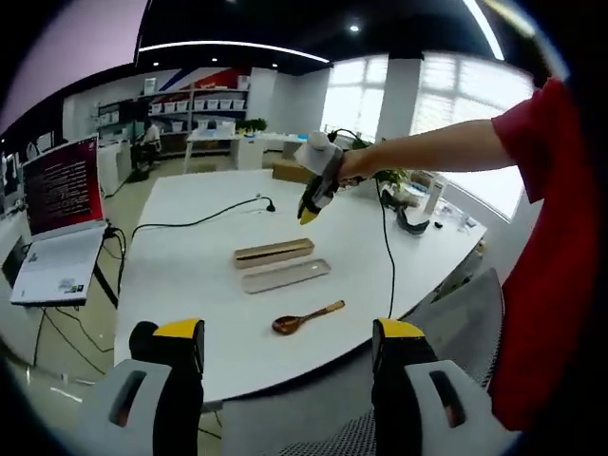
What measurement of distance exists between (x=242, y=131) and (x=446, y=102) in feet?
11.371

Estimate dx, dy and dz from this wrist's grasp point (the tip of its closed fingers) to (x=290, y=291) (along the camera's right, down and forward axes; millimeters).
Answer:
(-14, 94, 342)

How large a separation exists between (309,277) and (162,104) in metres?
6.367

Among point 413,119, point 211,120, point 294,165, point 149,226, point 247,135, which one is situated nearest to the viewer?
point 149,226

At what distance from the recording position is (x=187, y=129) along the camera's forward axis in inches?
180.72

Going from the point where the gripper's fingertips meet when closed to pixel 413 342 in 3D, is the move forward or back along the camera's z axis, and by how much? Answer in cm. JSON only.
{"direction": "back", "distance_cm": 4.8}

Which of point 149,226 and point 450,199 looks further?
point 450,199

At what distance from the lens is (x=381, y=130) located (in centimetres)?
303.4

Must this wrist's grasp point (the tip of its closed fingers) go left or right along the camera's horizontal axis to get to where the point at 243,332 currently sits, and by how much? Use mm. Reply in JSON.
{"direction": "left", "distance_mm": 103}

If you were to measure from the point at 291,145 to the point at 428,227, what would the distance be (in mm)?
3270

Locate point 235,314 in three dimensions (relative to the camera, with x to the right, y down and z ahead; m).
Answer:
(-0.131, 0.177, 0.383)

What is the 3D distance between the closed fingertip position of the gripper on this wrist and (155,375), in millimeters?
94

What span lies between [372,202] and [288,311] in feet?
2.828

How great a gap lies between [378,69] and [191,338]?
4482 mm

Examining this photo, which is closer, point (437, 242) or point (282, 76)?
point (437, 242)

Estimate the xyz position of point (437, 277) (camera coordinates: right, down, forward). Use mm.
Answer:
(493, 166, 567)

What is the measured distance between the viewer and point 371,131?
3321 mm

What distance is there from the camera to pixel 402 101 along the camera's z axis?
2484 mm

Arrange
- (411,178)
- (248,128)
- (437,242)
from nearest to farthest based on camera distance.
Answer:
(437,242), (411,178), (248,128)

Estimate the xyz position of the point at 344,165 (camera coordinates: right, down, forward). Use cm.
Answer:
(9.1, -12.5, 36.8)

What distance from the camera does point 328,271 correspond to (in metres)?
0.544

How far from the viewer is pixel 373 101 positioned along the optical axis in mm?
3086

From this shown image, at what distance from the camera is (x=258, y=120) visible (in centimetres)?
334.5

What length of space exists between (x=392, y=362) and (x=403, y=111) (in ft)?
11.796

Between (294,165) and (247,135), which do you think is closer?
(294,165)

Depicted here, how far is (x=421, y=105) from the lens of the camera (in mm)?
2223

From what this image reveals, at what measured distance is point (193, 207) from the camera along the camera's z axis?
74.2cm
